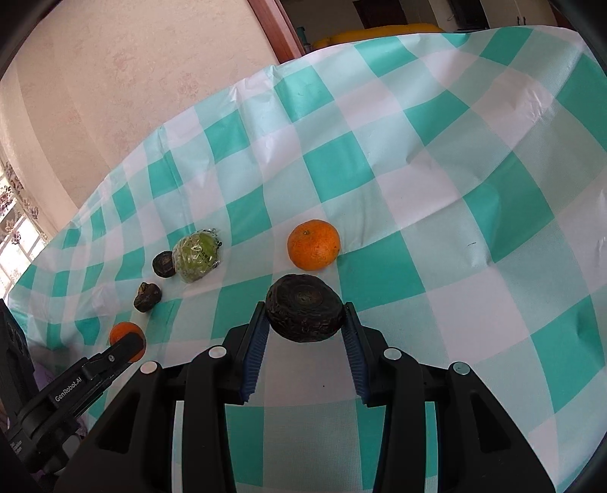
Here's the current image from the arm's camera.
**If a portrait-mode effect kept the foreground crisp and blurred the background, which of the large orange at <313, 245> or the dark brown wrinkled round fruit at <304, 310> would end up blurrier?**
the large orange

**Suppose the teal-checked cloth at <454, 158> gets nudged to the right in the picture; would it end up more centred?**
no

